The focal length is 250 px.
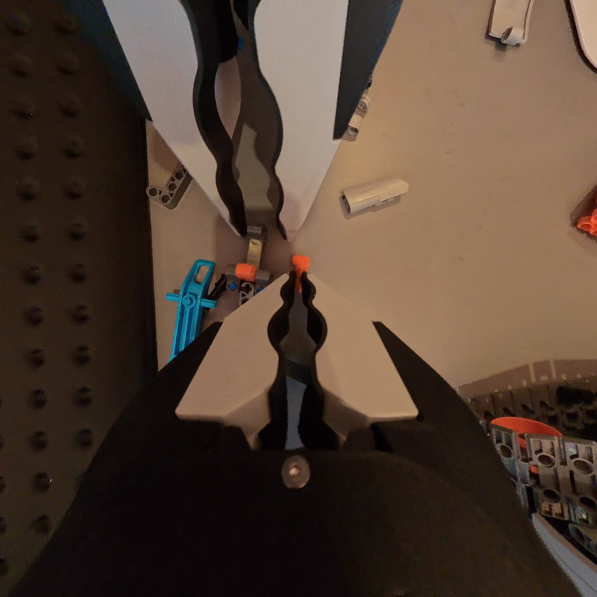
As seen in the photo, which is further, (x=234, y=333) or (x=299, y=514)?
(x=234, y=333)

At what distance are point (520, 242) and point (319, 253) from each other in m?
0.131

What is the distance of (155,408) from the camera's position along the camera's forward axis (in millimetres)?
65

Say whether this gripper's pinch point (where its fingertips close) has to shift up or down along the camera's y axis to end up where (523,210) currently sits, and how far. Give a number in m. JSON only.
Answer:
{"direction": "up", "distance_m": 0.042}

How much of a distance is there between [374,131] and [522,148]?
3.83 inches

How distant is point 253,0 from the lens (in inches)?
2.58

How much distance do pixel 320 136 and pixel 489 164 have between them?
140mm

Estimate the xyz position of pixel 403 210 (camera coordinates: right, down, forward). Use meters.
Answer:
(0.067, -0.056, 0.160)

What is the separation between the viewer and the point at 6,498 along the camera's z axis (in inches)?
5.08

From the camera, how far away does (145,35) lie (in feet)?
0.243

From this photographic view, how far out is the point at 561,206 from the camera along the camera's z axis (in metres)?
0.163

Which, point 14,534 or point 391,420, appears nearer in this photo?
point 391,420

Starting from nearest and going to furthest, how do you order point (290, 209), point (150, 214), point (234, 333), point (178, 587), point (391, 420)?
point (178, 587), point (391, 420), point (234, 333), point (290, 209), point (150, 214)

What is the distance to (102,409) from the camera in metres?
0.132

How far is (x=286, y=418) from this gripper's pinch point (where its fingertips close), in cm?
9.0

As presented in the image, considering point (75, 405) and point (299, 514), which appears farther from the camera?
point (75, 405)

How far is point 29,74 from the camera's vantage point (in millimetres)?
131

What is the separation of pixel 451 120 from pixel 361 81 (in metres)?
0.127

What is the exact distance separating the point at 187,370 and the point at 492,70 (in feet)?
0.813

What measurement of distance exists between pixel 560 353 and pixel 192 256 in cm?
24.3

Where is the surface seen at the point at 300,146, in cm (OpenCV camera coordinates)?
(0.1, -5.6, 9.3)

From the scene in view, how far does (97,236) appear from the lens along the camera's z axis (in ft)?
0.436

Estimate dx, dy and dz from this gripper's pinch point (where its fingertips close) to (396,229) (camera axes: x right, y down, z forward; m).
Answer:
(0.062, -0.029, 0.007)

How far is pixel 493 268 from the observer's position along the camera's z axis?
161mm

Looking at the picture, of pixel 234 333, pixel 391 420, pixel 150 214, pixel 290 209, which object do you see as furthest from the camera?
pixel 150 214

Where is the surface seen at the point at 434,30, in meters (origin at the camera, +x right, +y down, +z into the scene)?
(0.087, -0.172, 0.161)

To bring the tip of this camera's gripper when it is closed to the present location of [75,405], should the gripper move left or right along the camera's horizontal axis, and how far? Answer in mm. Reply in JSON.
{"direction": "left", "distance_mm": 117}
